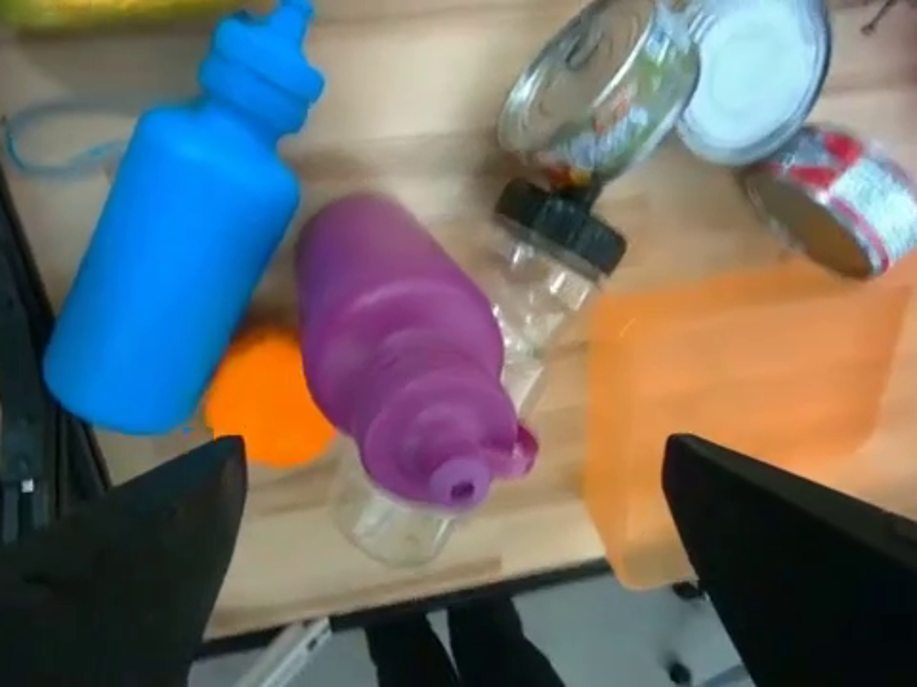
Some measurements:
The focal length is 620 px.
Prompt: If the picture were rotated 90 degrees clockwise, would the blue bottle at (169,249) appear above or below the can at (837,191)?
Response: above

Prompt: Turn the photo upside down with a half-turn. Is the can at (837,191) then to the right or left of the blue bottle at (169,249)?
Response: left

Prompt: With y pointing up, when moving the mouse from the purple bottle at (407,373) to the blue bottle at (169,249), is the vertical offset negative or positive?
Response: positive

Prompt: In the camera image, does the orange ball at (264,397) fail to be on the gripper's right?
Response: yes

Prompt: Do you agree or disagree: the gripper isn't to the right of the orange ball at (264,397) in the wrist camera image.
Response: disagree

